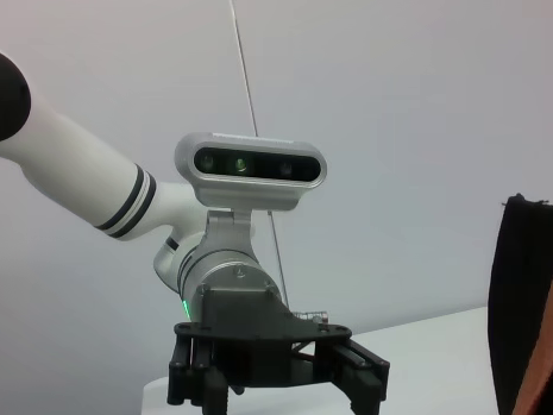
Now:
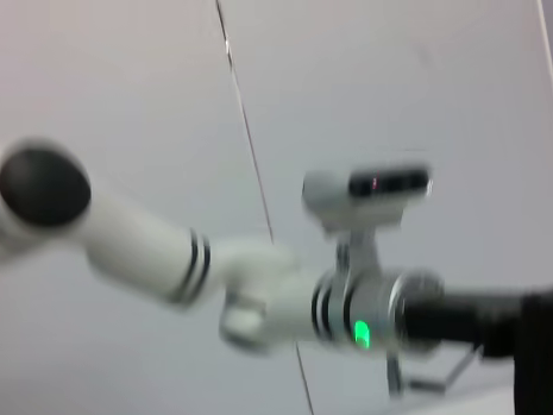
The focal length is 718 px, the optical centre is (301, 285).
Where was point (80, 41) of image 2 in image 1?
out of view
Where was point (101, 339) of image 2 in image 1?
[79, 239]
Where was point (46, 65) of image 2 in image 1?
out of view
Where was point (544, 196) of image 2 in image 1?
[541, 118]
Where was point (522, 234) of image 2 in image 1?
[515, 157]
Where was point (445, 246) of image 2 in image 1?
[436, 164]
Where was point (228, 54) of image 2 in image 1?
out of view
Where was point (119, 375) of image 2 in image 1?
[96, 276]
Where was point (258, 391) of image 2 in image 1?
hidden
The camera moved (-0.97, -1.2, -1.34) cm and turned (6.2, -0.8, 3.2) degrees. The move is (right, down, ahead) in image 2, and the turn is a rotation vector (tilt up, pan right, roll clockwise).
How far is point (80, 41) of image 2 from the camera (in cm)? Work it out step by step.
Match in image 1: out of view, so can't triangulate
Depth ≈ 84.3 cm
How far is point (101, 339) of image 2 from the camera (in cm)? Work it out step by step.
Match in image 1: (79, 239)
Lens distortion: small
Without the rotation = (79, 239) rotated by (-6.2, 0.8, -3.2) degrees = (90, 329)
Shift in x = 90 - 101 = -11 px
Pixels from centre = 90 - 301 = -211 px
Depth = (focal length · move right - pixels from centre · move ahead) / shift = (718 · (-0.97) - (-211) · (-1.34)) / (-11) = (-696.46 - 282.74) / (-11) = -979.2 / (-11) = 89.0 cm
